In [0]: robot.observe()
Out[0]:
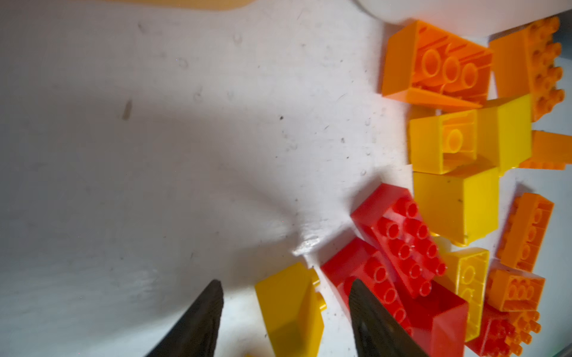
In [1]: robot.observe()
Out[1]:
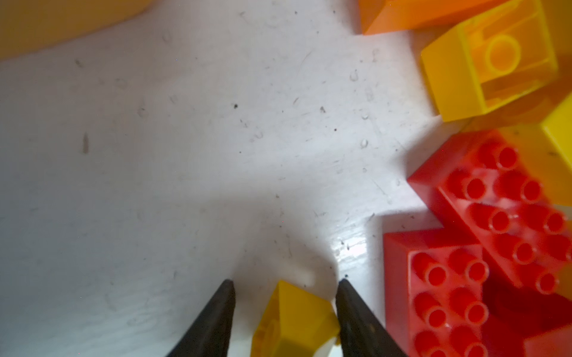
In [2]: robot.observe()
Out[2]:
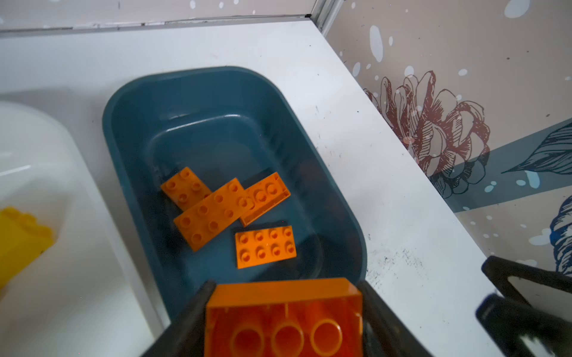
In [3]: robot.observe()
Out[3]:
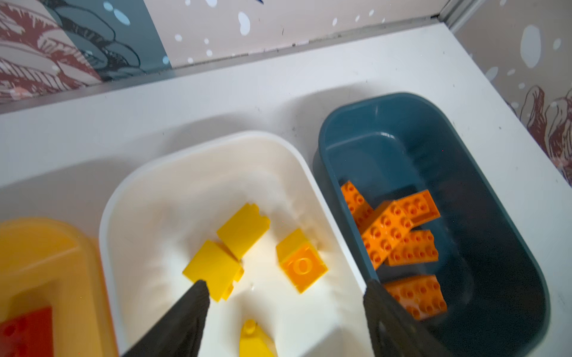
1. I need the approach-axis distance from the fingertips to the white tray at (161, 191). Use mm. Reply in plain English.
About 90 millimetres along the axis.
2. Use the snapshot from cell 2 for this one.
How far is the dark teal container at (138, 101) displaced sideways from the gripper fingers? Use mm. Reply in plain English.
For the dark teal container at (138, 101): 129 millimetres to the left.
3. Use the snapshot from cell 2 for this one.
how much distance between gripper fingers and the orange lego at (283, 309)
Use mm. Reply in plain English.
18 millimetres, roughly.
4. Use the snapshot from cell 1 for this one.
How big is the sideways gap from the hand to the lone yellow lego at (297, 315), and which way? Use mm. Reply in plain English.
5 millimetres to the right, roughly.
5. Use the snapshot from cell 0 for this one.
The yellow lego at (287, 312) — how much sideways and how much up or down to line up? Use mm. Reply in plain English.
1 millimetre to the right and 5 millimetres down, then it's aligned.
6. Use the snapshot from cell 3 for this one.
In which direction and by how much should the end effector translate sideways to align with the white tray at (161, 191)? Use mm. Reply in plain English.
About 110 millimetres to the left.
